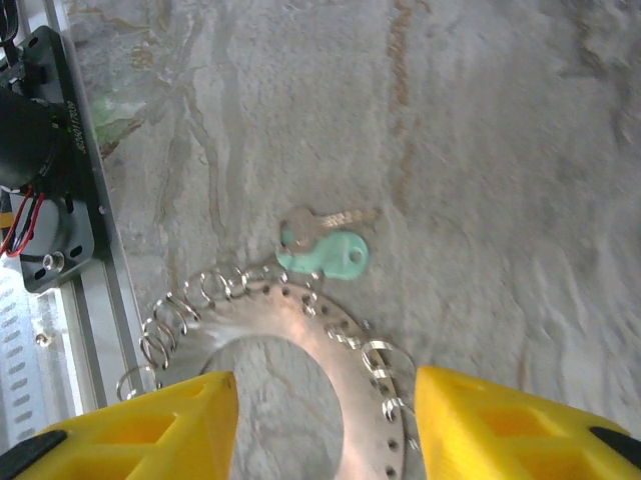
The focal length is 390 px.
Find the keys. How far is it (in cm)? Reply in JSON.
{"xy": [327, 251], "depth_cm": 19.5}
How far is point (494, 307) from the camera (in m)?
0.16
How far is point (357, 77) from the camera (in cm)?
20.3
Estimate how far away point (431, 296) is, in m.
0.17
